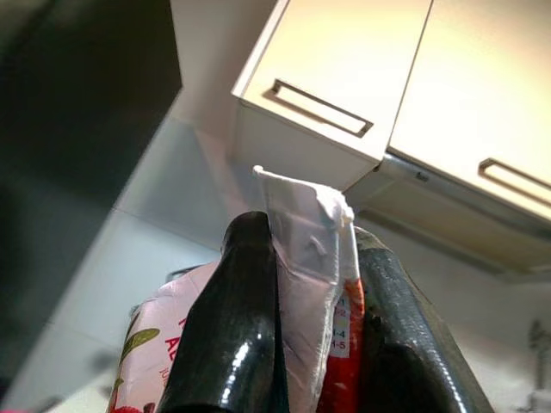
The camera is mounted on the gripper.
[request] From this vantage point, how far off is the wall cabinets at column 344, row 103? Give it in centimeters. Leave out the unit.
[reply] 65.0
